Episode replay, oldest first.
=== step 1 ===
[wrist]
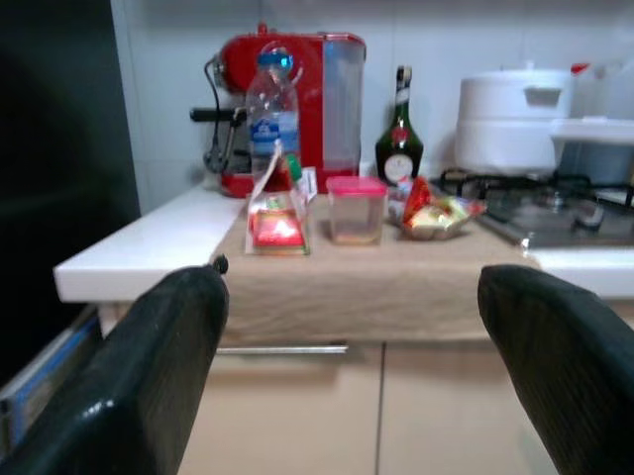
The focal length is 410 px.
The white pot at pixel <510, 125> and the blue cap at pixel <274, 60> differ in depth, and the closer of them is the blue cap.
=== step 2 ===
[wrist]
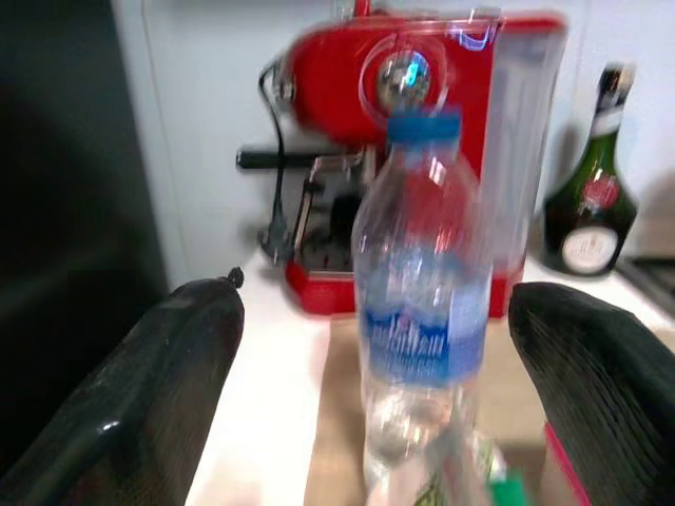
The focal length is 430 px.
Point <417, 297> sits 18 centimeters from the camera.
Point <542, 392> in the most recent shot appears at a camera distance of 9 centimeters.
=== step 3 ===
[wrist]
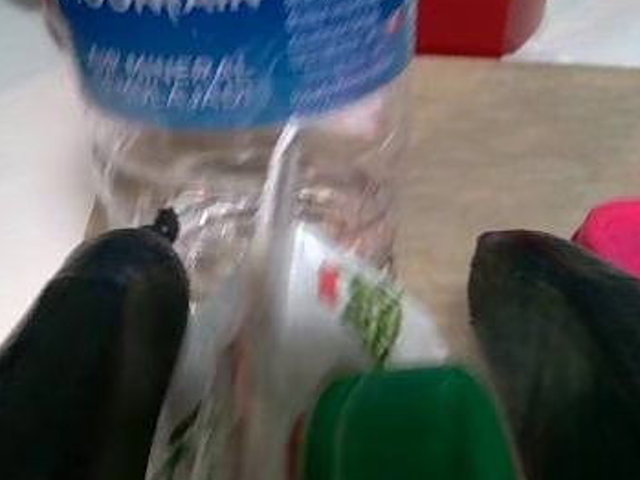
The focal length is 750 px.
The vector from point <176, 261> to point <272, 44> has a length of 3 centimeters.
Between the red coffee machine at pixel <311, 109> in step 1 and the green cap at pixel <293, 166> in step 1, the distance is 28 centimeters.
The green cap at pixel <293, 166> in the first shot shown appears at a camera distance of 42 centimeters.
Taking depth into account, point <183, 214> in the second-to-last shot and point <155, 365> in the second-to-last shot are 62 centimeters apart.
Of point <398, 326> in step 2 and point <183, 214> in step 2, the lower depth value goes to point <398, 326> in step 2.
